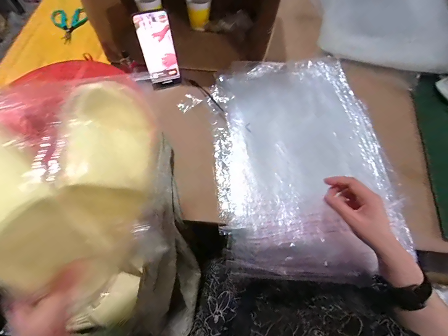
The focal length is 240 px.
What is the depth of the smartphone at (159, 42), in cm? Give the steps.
Edge pixels: (148, 10), (164, 84)
Actual size across the view ≈ 17.3 cm
Size in the image = √((164 − 148)² + (84 − 10)²) = 76 px
Depth = focal length × actual size / size in the image = 240 × 17.3 / 76 = 54.6 cm
